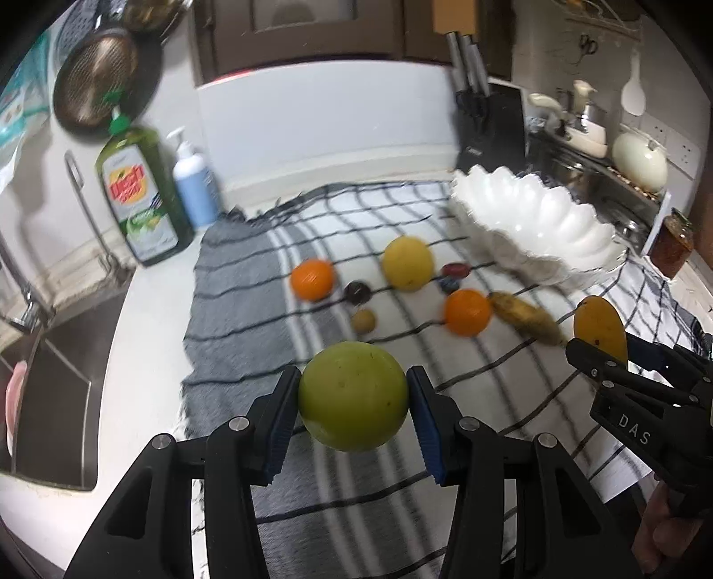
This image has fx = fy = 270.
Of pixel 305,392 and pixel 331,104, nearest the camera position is pixel 305,392.
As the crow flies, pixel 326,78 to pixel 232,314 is 42.1 cm.
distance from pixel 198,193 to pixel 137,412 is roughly 32.9 cm
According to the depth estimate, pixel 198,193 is 36.0 cm from the camera.
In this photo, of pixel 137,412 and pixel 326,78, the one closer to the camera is pixel 137,412.
